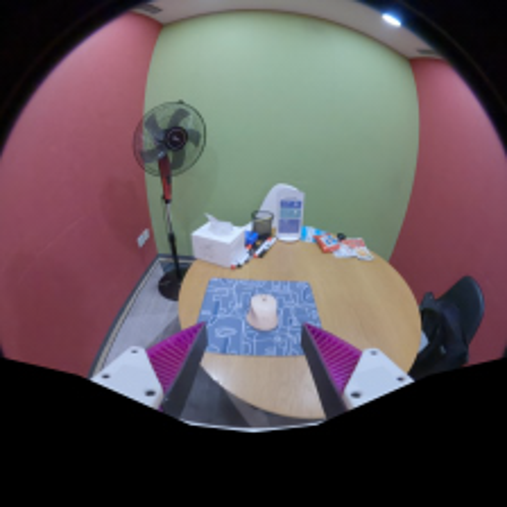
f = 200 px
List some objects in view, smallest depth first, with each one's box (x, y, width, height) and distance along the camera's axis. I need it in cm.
- blue patterned placemat: [199, 278, 122, 77], 50.5 cm
- white tissue box: [192, 222, 52, 45], 62.0 cm
- red snack packet: [315, 233, 25, 21], 75.7 cm
- black mesh pen holder: [251, 210, 23, 30], 76.3 cm
- black standing fan: [134, 102, 72, 199], 82.3 cm

